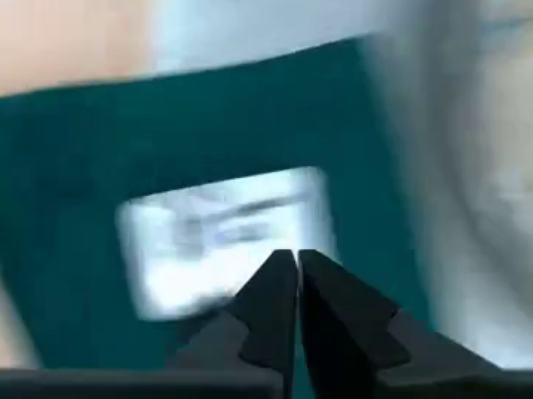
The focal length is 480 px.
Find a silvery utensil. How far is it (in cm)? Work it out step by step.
Position in the image: (217, 238)
Edge pixels: (126, 264), (329, 223)
Size in pixels = √((329 - 126)² + (264 - 223)²) = 207 px
True size ≈ 6.0 cm
Depth = focal length × true size / size in pixels = 480 × 6.0 / 207 = 13.9 cm
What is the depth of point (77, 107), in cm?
13.3
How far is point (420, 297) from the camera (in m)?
0.153
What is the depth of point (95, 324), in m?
0.133
